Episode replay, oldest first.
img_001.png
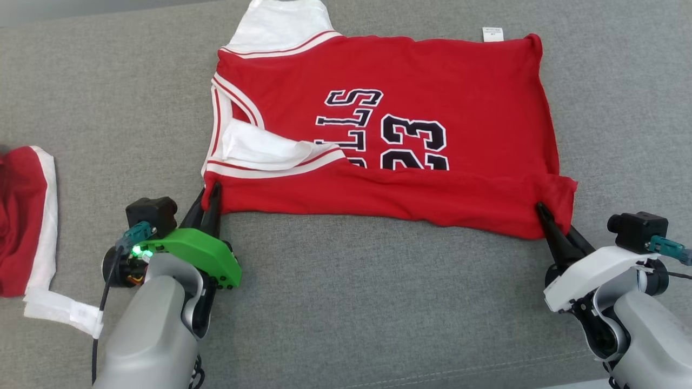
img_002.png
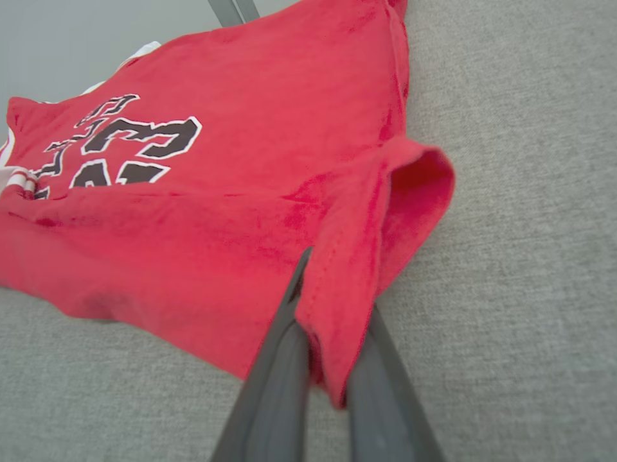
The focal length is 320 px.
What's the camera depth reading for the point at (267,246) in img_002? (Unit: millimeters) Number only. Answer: 129
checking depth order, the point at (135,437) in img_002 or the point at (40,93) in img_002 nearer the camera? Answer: point at (135,437) in img_002
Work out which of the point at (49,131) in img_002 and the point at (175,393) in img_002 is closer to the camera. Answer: point at (175,393) in img_002
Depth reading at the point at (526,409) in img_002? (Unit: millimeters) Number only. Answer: 81
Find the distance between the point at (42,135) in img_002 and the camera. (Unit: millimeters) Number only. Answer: 285
